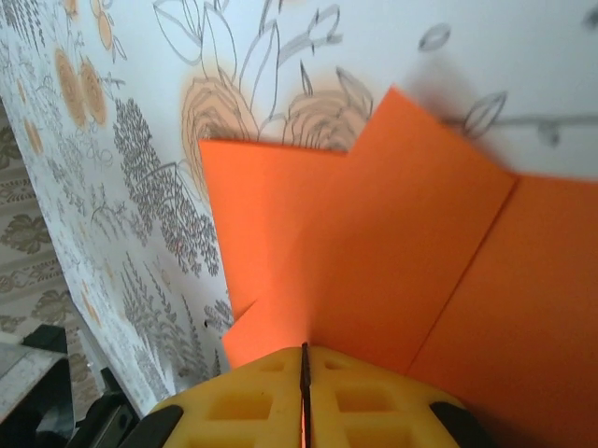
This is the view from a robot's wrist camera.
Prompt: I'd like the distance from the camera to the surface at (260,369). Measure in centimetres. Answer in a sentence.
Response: The surface at (260,369) sits 7.6 centimetres from the camera.

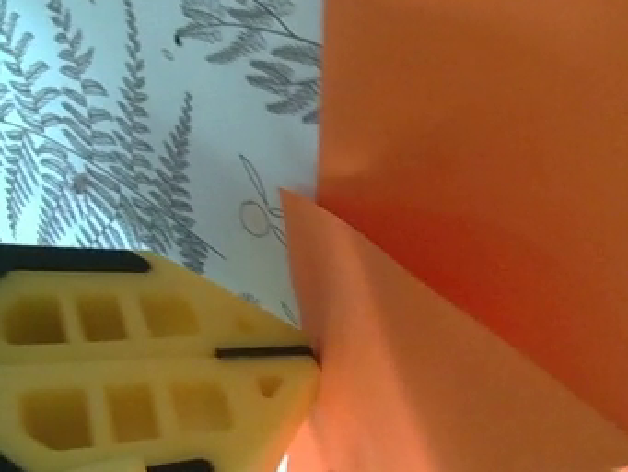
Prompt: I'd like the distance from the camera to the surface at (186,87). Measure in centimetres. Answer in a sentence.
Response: The surface at (186,87) sits 15.5 centimetres from the camera.

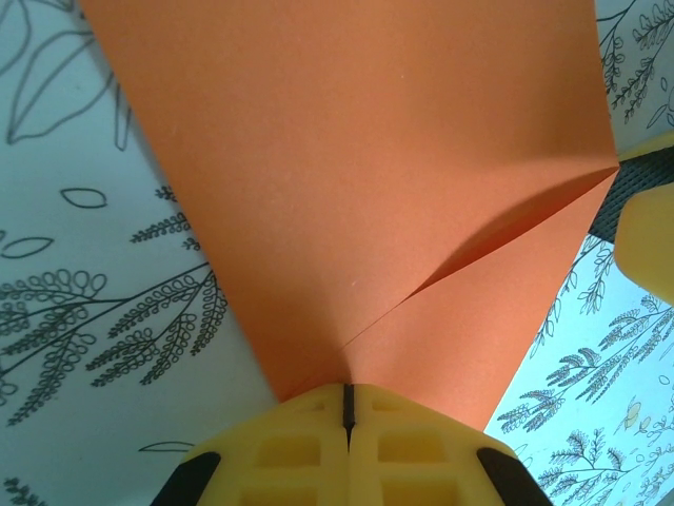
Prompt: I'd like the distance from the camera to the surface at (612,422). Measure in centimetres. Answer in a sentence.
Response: The surface at (612,422) sits 17.1 centimetres from the camera.

